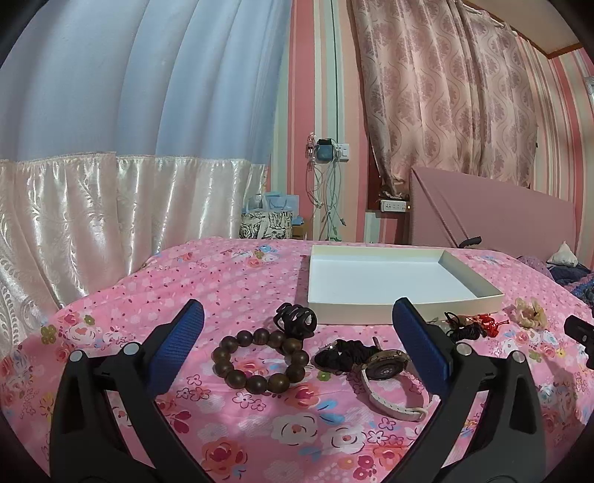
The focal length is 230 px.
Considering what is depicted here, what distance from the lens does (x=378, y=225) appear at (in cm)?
122.8

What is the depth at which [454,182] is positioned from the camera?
3.406 feet

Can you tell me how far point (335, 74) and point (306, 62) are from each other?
0.609 feet

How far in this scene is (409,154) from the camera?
43.06 inches

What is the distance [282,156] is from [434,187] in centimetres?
85.2

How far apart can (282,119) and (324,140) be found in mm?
268

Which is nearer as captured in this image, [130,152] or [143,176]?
[130,152]

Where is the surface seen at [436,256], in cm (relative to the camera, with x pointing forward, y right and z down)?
(47.9, 33.6, 4.6)

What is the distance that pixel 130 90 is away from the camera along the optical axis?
0.278 meters

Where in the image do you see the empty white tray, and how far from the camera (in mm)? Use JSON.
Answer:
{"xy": [375, 279], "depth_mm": 411}

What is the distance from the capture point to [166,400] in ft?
0.463

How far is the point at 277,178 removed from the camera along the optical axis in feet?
4.077

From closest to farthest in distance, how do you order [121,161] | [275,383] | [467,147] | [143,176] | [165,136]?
[275,383]
[121,161]
[143,176]
[165,136]
[467,147]

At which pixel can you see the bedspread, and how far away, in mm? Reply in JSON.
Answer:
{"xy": [223, 282], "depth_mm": 371}

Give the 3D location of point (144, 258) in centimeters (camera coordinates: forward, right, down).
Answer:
(43.6, -34.5, 4.7)

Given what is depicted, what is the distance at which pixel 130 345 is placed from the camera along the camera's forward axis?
2.37 inches

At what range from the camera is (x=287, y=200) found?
120.6cm

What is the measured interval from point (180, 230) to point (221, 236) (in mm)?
153

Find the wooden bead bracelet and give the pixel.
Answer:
(260,359)

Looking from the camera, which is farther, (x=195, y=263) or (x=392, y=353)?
(x=195, y=263)
